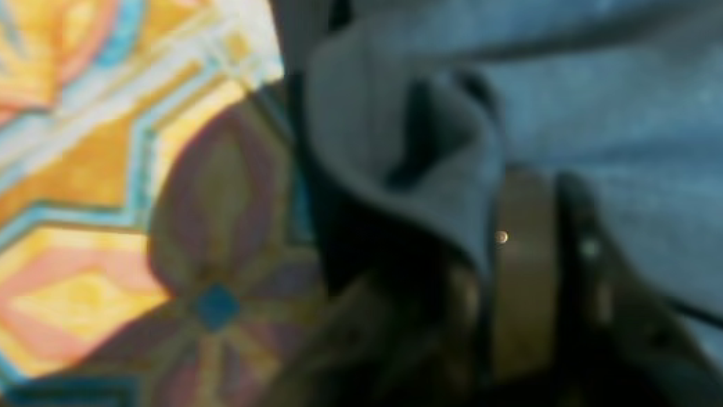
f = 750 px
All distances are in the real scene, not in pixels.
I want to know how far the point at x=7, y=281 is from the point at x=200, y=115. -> Approximately 4.6 cm.
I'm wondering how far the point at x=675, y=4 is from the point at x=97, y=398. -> Looks like 16.0 cm.
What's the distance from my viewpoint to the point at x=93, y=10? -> I'd estimate 15.7 cm.
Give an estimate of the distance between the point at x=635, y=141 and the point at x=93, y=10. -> About 11.4 cm.
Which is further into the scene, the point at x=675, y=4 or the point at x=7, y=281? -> The point at x=675, y=4.
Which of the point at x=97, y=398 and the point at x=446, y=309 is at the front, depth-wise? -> I'd say the point at x=446, y=309.
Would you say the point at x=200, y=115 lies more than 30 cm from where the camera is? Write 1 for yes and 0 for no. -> 0
